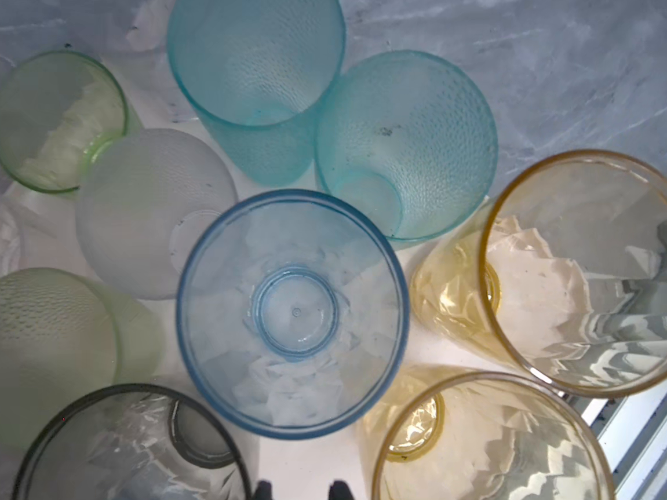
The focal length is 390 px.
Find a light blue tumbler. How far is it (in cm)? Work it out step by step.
Location: (256, 20)
Opposite edges: (167, 35), (330, 85)
Span in pixels = sqrt((330 - 167)^2 + (85 - 35)^2) = 170 px
Physical span: about 7.4 cm
Distance = focal length * physical span / span in pixels = 390 * 7.4 / 170 = 17.0 cm
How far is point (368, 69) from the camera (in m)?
0.172
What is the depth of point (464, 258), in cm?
15.8
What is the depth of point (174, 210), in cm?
18.4
